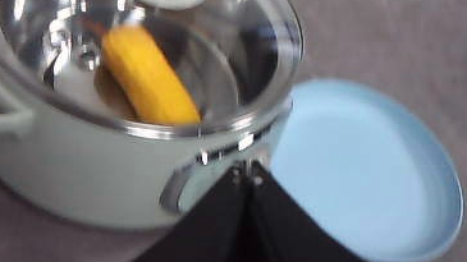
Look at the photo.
The distance from the fingertips to the corn at (150, 77) is 32.2 cm.
